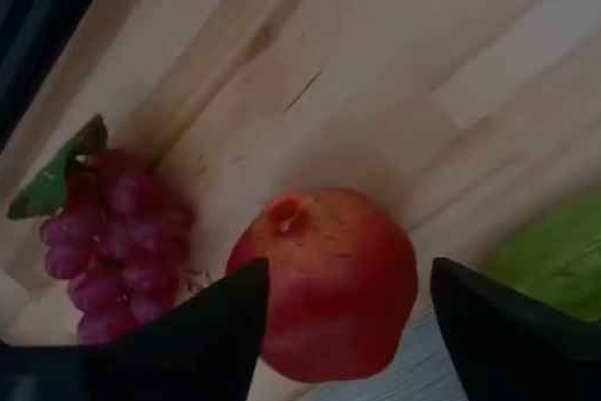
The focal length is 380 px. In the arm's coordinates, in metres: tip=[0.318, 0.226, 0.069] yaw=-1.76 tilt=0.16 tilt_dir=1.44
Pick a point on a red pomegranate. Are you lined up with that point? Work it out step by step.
Red pomegranate: at (326, 279)
Where the gripper would land: (360, 261)
Gap right in the picture ≈ -0.010 m
Gap up in the picture ≈ -0.004 m
Picture right, in the arm's axes = (cos(yaw), sin(yaw)) = (cos(-1.76), sin(-1.76)) = (-0.188, -0.982)
Picture up, in the arm's axes = (-sin(yaw), cos(yaw)) = (0.982, -0.188)
Move = gap right × picture right + gap up × picture up = -0.010 × (-0.188, -0.982) + (-0.004) × (0.982, -0.188) = (-0.002, 0.011) m
Target = tip + move = (0.318, 0.226) + (-0.002, 0.011) = (0.316, 0.237) m
Length of the move = √((-0.002)² + 0.011²) = 0.011 m
Lined up (within 0.02 m)? 0.011 < 0.02, so yes
